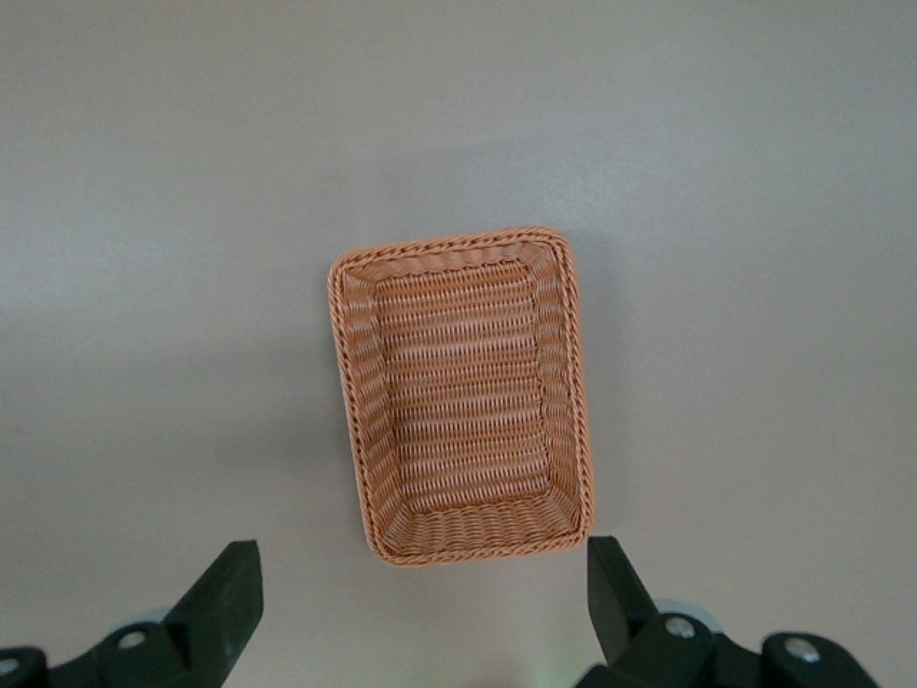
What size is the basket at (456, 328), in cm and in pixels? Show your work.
True size ≈ 33.8 cm
Opposite edges: (447, 238), (481, 557)
Size in the image = √((481 - 447)² + (557 - 238)²) = 321 px
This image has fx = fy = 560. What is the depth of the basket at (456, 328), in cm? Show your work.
Depth = focal length × true size / size in the image = 560 × 33.8 / 321 = 59.0 cm
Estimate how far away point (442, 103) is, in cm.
56.9
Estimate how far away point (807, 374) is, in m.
0.604
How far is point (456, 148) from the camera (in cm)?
57.6
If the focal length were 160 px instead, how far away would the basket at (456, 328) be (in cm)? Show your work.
Depth = focal length × true size / size in the image = 160 × 33.8 / 321 = 16.8 cm
